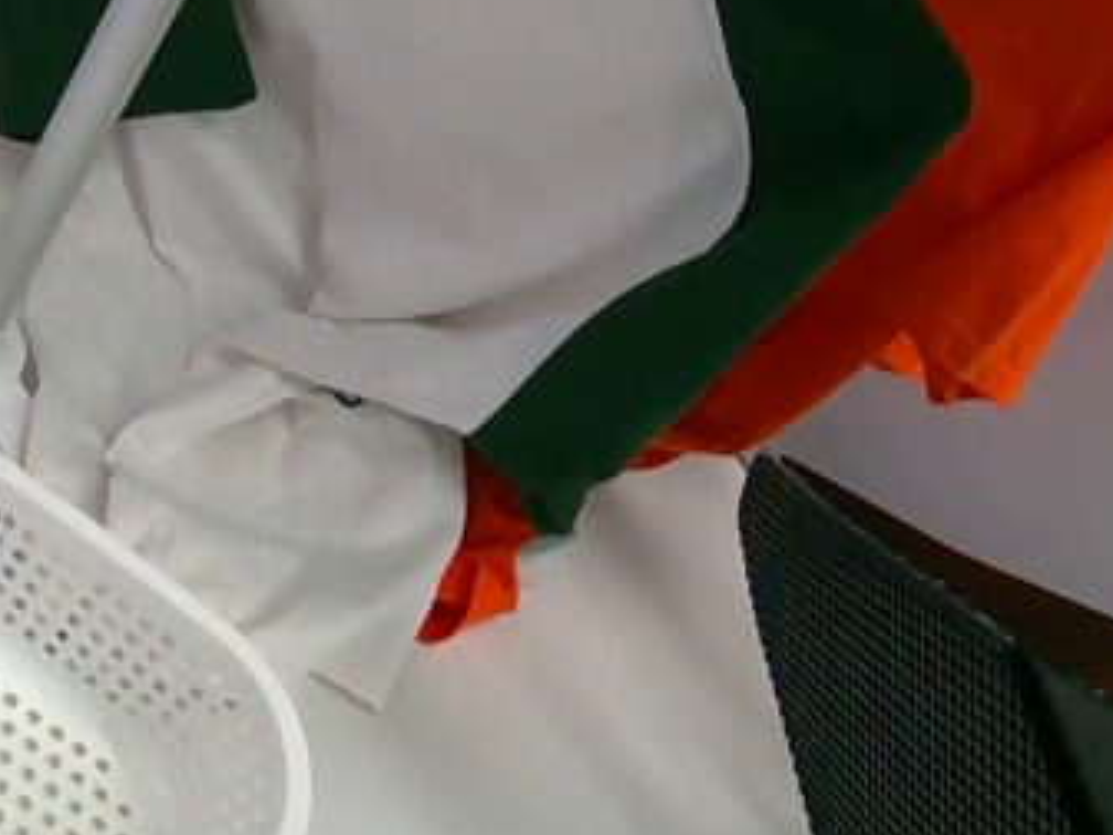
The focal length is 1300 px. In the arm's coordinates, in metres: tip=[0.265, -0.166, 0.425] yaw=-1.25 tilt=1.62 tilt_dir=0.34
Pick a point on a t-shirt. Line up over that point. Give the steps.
T-shirt: pixel (462, 87)
Spot straight below the gripper: below the image
Offset right in the image ≈ 0.136 m
Offset up in the image ≈ 0.376 m
Image right, in the arm's axes = (cos(yaw), sin(yaw)) = (cos(-1.25), sin(-1.25)) = (0.315, -0.949)
Image up, in the arm's axes = (-sin(yaw), cos(yaw)) = (0.949, 0.315)
Move = offset right × image right + offset up × image up = 0.136 × (0.315, -0.949) + 0.376 × (0.949, 0.315) = (0.400, -0.011) m
New position = tip + move = (0.265, -0.166) + (0.400, -0.011) = (0.665, -0.177) m
Length of the move = √(0.400² + (-0.011)²) = 0.400 m
Already lined up (within 0.02 m)? 0.400 ≥ 0.02, so no
